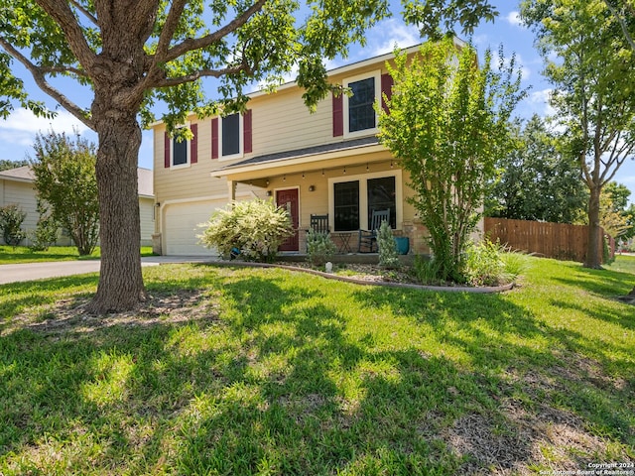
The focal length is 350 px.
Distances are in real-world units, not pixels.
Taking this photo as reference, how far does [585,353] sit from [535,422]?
152 cm

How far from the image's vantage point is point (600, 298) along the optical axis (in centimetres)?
554

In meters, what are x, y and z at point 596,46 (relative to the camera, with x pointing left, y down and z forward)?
(-5.74, -3.95, 7.12)

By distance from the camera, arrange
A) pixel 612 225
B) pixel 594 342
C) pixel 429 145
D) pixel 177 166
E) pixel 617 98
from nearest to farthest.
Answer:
pixel 594 342 < pixel 429 145 < pixel 617 98 < pixel 177 166 < pixel 612 225

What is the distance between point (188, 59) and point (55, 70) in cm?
237

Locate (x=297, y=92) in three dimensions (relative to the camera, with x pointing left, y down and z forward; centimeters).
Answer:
(65, -463, 1104)

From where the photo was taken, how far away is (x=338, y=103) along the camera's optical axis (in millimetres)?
10102

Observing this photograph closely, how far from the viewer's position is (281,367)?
7.84 feet

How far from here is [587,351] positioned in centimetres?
303

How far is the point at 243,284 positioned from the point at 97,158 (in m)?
2.46

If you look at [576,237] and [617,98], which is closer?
[617,98]

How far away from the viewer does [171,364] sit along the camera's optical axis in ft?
7.88

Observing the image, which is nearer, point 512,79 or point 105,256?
point 105,256

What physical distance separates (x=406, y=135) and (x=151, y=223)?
17.5 meters

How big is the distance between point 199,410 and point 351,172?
335 inches

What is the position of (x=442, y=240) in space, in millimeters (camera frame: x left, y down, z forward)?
(-2037, 41, 5664)

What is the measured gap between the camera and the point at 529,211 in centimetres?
1898

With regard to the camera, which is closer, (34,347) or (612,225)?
(34,347)

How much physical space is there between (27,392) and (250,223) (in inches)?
219

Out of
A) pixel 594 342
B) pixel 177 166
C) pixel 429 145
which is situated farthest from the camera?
pixel 177 166

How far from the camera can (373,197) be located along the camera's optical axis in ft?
30.9

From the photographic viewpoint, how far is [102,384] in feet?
7.03

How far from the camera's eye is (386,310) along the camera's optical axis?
12.5ft
